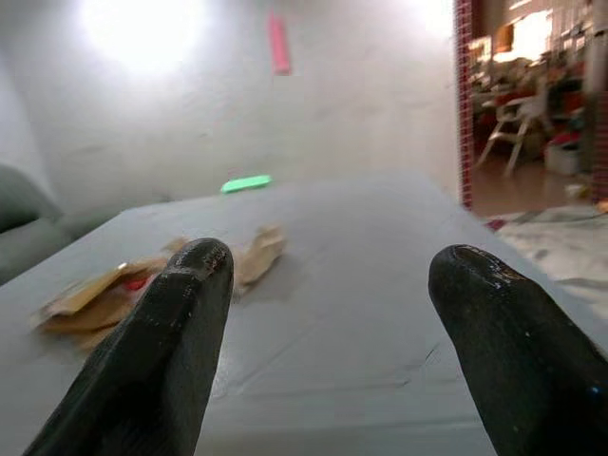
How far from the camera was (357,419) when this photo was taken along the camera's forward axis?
24.5cm

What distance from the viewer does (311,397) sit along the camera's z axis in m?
0.27

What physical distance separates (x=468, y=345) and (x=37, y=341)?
476 millimetres

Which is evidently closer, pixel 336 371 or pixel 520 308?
pixel 520 308

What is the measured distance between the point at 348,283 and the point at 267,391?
174 mm

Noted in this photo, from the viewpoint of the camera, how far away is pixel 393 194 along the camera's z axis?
2.717 ft

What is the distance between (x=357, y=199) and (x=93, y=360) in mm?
794

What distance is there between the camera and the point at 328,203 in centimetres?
83.1

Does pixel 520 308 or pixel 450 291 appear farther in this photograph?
pixel 450 291

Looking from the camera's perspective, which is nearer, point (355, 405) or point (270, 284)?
point (355, 405)

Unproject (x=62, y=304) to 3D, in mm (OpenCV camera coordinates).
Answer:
(-253, 78, 399)

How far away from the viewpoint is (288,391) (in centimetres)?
28.1

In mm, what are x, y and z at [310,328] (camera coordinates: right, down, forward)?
(4, 92, 356)

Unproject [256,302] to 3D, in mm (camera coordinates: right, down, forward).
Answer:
(-54, 80, 420)

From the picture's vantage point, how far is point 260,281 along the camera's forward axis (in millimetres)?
467

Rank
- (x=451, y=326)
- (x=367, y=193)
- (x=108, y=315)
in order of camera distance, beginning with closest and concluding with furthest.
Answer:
(x=451, y=326)
(x=108, y=315)
(x=367, y=193)

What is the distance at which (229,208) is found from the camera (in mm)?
882

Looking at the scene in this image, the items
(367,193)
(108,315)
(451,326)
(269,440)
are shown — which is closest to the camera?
(451,326)

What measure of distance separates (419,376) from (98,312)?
343 millimetres

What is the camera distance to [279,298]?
1.385ft

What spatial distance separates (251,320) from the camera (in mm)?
387

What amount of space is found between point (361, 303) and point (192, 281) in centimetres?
32.1

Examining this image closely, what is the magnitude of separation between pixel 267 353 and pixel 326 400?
0.260 feet
